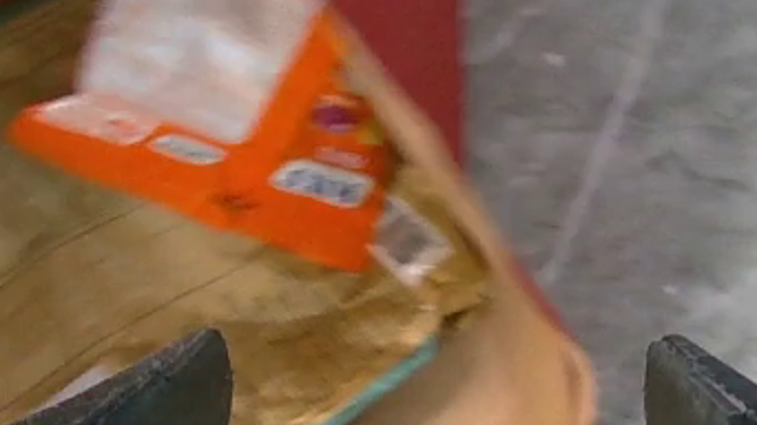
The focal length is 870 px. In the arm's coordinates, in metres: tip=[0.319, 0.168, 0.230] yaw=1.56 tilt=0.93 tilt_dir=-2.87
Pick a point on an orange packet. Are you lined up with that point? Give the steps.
Orange packet: at (222, 118)
Spot straight below the gripper: (654, 284)
Offset right in the image ≈ -0.119 m
Offset up in the image ≈ 0.056 m
Image right, in the arm's axes = (cos(yaw), sin(yaw)) = (cos(1.56), sin(1.56)) = (0.011, 1.000)
Image up, in the arm's axes = (-sin(yaw), cos(yaw)) = (-1.000, 0.011)
Move = offset right · image right + offset up · image up = -0.119 · (0.011, 1.000) + 0.056 · (-1.000, 0.011) = (-0.057, -0.118) m
New position = tip + move = (0.319, 0.168) + (-0.057, -0.118) = (0.262, 0.050) m
Length of the move = √((-0.057)² + (-0.118)²) = 0.131 m
Lined up (within 0.02 m)? 0.131 ≥ 0.02, so no
